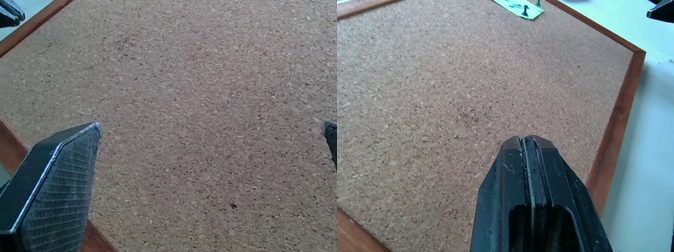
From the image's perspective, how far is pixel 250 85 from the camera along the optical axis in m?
0.200

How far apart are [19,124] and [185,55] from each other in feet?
0.431

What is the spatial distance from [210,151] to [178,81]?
60mm

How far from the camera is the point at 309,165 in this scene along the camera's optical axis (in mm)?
164

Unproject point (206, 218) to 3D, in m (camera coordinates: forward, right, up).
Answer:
(0.166, 0.020, -0.047)

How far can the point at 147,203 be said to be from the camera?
17.9 centimetres

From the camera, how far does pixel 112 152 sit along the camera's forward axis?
0.204 m

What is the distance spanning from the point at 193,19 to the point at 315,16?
0.090m

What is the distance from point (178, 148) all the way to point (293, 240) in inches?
3.10

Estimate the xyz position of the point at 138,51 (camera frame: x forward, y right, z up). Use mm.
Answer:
(247, -23, 57)

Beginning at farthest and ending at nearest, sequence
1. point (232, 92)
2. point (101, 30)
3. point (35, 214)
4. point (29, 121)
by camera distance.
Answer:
point (101, 30) > point (29, 121) > point (232, 92) > point (35, 214)

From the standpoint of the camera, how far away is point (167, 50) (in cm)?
23.8

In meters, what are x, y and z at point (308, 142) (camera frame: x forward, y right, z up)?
(0.170, 0.076, -0.009)

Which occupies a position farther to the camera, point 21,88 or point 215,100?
point 21,88

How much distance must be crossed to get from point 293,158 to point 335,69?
6.7 centimetres

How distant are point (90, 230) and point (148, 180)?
4.0 cm

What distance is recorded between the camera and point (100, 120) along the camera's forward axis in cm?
22.1

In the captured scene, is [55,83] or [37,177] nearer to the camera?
[37,177]

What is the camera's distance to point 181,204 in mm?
173

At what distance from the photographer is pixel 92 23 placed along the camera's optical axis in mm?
282

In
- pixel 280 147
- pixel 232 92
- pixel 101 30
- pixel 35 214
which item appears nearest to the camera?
pixel 35 214

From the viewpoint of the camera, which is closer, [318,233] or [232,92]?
[318,233]

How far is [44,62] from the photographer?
27.1 cm
